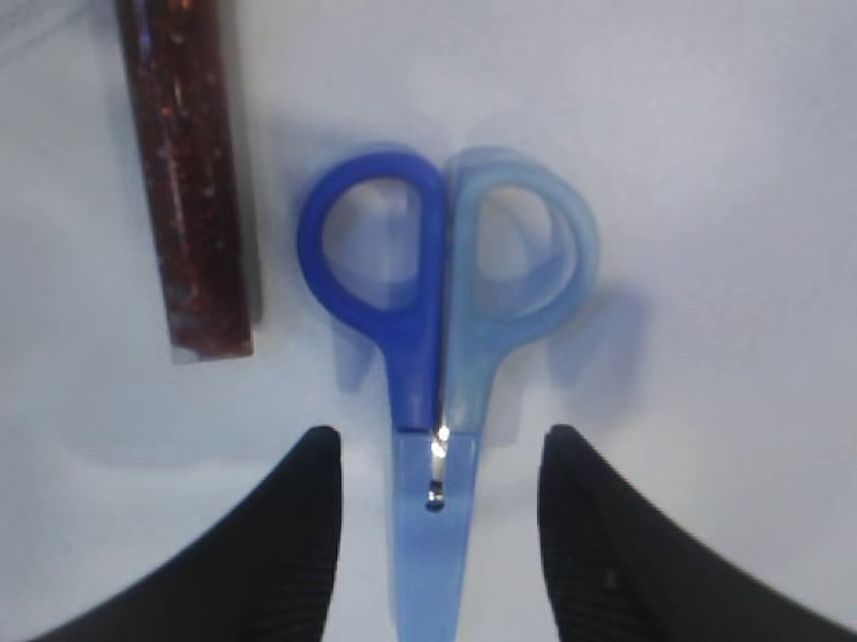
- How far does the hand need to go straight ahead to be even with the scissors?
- 1.0 centimetres
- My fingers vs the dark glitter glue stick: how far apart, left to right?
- Left 4.0 centimetres
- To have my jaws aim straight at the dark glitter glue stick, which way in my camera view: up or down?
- Up
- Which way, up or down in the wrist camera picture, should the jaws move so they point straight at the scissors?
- Up
